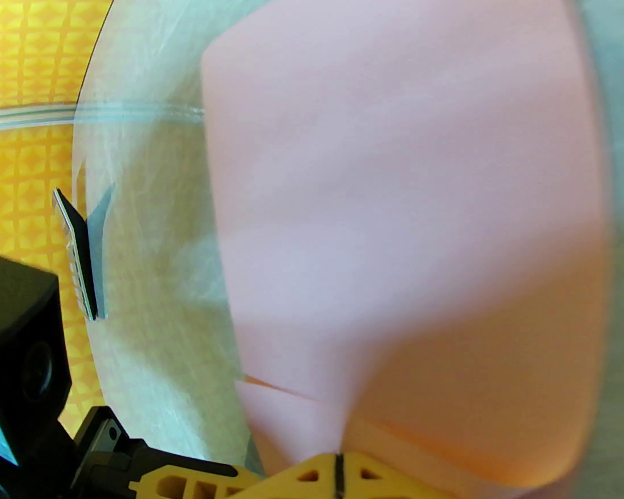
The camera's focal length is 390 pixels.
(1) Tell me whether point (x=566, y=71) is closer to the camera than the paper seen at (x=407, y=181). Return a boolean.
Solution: True
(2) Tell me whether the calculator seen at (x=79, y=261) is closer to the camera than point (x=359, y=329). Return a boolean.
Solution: False
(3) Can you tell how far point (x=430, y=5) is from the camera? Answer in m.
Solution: 0.059 meters.
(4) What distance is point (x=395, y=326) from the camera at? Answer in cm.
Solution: 7.4 centimeters.
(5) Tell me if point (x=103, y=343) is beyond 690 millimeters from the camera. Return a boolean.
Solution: False
